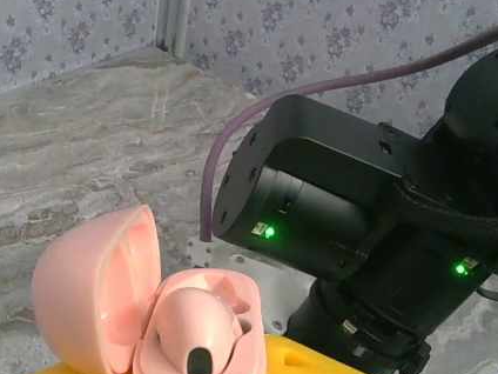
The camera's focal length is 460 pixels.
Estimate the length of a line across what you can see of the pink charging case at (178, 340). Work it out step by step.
Real size ≈ 3.4 cm
Opposite edges: (45, 340), (264, 340)
Size in the image = 264 - 45 = 219 px
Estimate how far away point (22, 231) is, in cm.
43.2
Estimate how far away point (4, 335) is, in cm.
34.9
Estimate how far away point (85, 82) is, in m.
0.670
